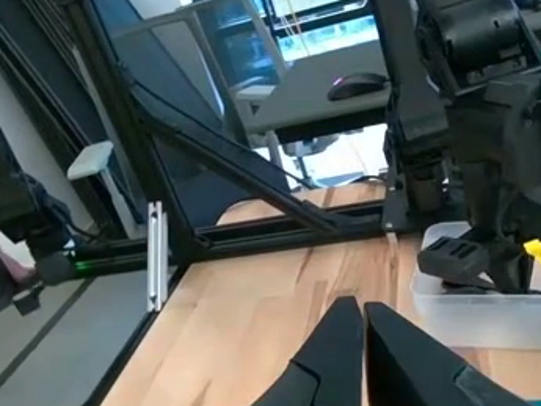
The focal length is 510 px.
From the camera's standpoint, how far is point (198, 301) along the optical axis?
2.216ft

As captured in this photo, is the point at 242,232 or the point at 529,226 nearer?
the point at 529,226

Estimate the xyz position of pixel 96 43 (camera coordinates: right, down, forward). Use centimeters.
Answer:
(-20.7, -19.1, 64.6)

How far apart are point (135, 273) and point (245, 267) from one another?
20.0 cm

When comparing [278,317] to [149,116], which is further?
[149,116]

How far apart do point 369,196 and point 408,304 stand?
0.271 meters

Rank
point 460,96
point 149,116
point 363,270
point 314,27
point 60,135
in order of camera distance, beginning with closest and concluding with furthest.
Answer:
point 460,96
point 363,270
point 149,116
point 60,135
point 314,27

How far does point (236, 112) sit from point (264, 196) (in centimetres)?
152.6

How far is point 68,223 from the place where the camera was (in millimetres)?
864

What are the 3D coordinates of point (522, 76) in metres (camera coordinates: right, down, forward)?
(0.181, -0.091, 0.351)

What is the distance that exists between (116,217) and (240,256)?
1.241 m

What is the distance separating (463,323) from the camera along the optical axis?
44.0 centimetres

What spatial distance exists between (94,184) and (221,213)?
3.447 feet

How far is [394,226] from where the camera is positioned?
645 mm

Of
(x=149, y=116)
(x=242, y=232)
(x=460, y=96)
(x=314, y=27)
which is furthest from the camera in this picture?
(x=314, y=27)

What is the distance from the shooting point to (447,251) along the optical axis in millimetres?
413

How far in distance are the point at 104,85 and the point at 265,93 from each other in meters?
1.243

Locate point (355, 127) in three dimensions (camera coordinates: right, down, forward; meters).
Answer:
(0.177, -0.154, 1.047)

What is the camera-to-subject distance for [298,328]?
55.9 cm

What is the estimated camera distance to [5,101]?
293.3cm

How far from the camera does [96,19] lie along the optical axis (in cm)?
64.0

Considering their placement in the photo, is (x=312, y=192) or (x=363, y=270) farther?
(x=312, y=192)

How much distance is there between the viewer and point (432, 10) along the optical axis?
38.2 cm
